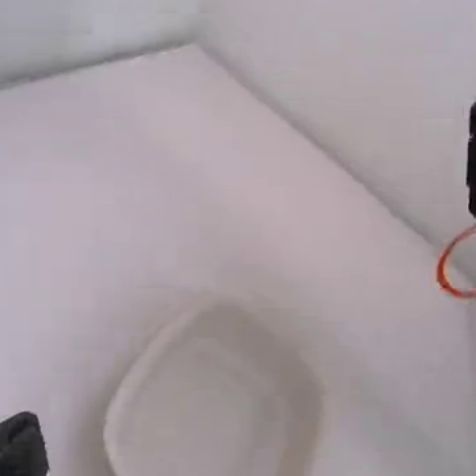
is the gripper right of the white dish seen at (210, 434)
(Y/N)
Y
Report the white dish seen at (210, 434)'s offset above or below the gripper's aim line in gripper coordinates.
215 millimetres down
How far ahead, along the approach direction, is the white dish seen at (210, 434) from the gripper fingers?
211 millimetres
